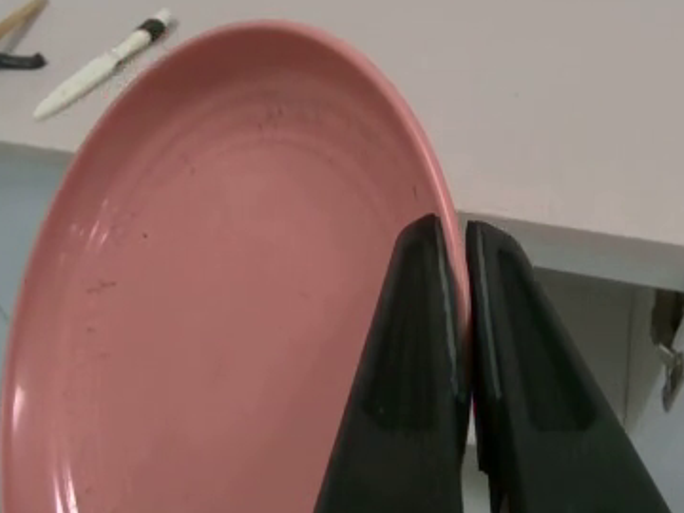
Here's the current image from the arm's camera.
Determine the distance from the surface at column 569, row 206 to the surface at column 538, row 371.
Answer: 36.5 cm.
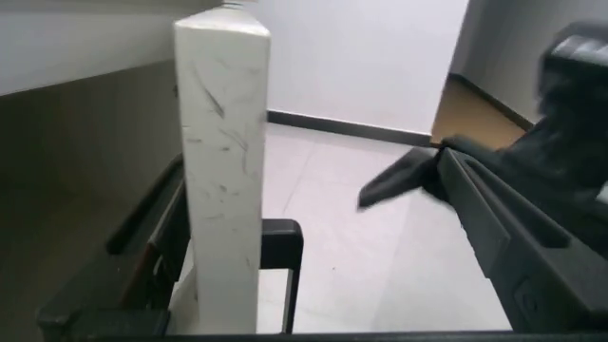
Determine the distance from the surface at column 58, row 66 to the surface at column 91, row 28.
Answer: 4.3 cm.
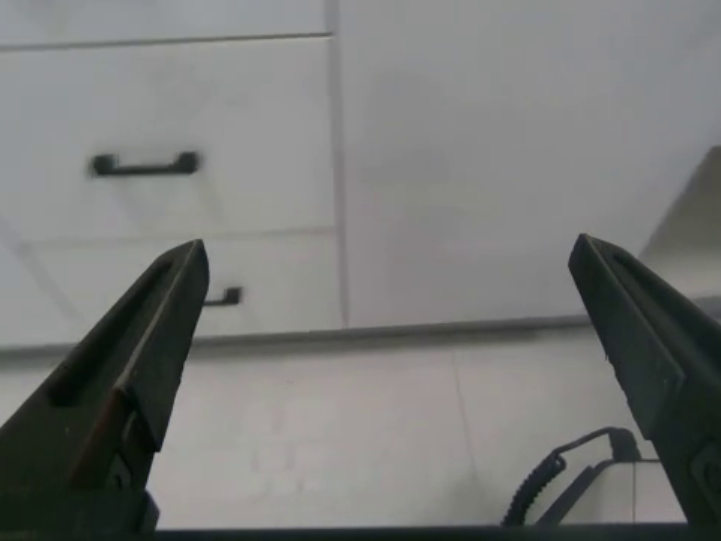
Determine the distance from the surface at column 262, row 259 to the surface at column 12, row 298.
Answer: 32.6 cm.
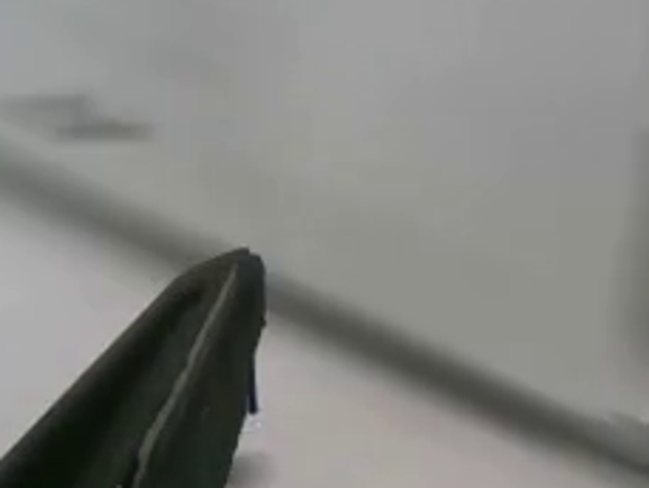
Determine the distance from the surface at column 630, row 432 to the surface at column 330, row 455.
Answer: 28.0 cm.
